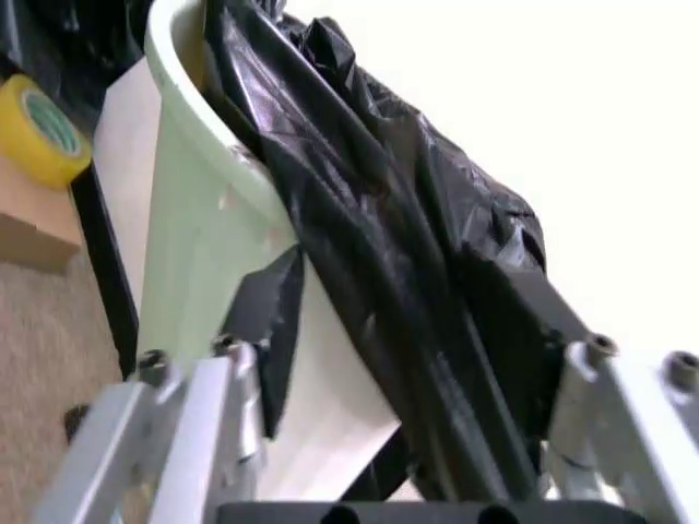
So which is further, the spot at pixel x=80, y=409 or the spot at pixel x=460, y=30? the spot at pixel x=460, y=30
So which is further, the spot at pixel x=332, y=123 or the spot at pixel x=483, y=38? the spot at pixel x=483, y=38
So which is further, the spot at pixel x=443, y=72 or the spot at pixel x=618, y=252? the spot at pixel x=443, y=72
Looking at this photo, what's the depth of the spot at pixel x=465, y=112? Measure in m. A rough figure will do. ~0.55 m
